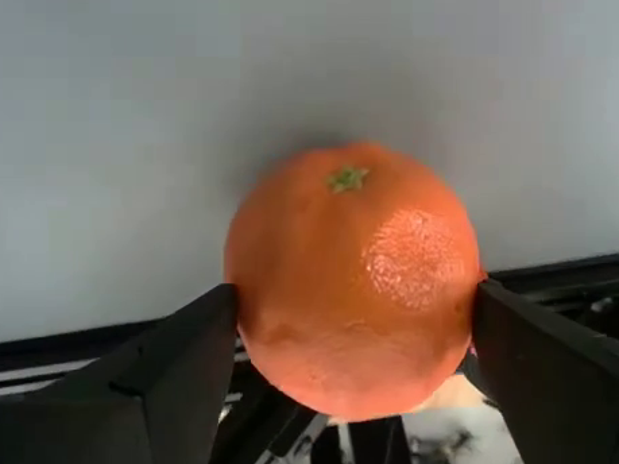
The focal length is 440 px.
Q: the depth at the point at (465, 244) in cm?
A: ~9.9 centimetres.
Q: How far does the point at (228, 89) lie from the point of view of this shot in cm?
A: ~11.1 centimetres.
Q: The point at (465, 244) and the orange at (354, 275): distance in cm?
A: ~2.9 centimetres.
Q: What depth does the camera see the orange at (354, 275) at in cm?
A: ~8.9 centimetres.
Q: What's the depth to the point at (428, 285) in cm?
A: ~9.2 centimetres.
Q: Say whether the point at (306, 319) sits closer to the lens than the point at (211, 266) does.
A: Yes.
